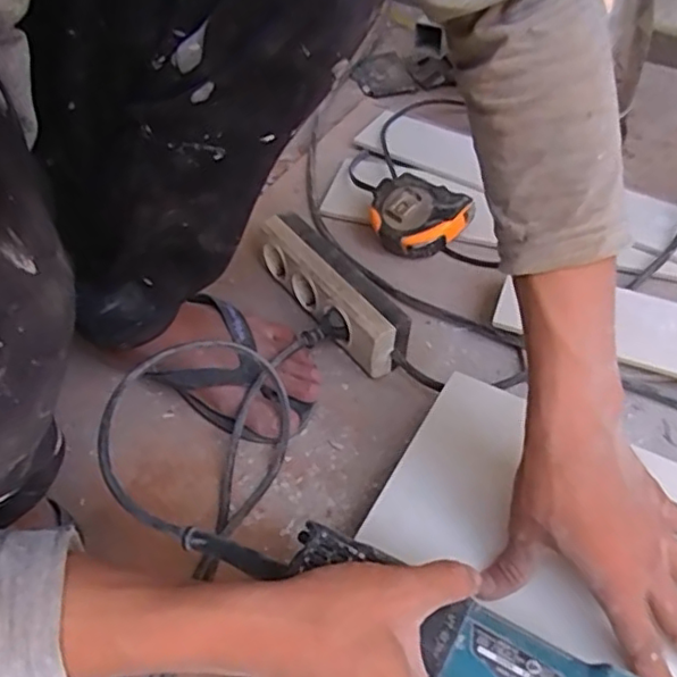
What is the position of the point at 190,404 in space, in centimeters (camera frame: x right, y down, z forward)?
(-13.1, 5.9, 59.0)

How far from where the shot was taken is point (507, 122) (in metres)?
0.332

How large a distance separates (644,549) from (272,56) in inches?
12.81

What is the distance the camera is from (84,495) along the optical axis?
53.3 cm

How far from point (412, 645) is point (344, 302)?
318 millimetres

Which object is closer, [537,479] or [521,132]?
[521,132]

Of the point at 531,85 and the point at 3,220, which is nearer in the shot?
the point at 3,220

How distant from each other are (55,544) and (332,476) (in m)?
0.249

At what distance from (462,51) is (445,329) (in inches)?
12.97

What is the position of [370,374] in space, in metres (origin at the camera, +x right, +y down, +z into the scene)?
(0.029, 0.032, 0.599)

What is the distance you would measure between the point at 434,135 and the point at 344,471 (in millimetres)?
496

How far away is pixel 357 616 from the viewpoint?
313 mm

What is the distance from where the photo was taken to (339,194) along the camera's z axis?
0.770 metres

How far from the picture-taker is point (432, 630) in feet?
1.098

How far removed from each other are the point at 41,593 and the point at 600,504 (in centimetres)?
28.7

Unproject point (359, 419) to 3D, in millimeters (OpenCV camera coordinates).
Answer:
(18, 71, 578)

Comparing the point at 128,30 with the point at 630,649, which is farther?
the point at 630,649

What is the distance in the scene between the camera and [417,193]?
0.683 m

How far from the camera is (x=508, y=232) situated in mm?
351

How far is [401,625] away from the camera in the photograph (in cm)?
32.3

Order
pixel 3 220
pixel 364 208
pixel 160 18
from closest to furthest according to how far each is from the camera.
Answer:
pixel 3 220 → pixel 160 18 → pixel 364 208

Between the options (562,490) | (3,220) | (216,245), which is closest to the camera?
(3,220)

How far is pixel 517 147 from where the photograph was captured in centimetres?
33.2
